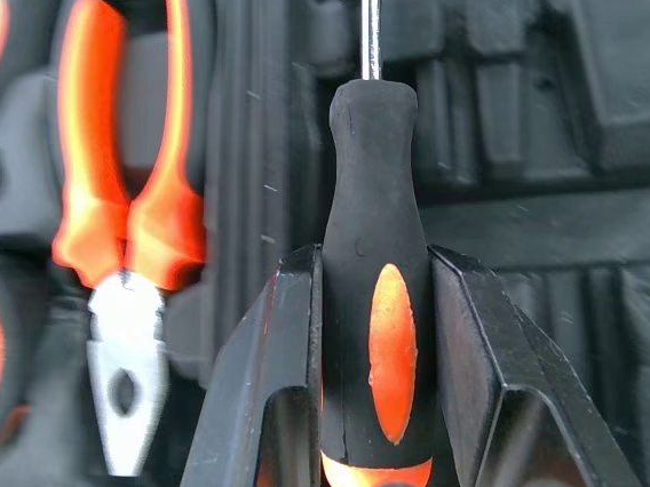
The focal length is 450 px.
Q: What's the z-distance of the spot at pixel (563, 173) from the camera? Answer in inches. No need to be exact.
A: 4
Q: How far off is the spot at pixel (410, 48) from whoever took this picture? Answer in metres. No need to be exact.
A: 0.11
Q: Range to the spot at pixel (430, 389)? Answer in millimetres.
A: 78
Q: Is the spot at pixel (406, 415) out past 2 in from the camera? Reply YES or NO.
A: YES
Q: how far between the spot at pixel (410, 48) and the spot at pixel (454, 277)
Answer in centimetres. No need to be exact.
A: 6
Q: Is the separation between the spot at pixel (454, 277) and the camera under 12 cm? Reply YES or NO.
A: YES
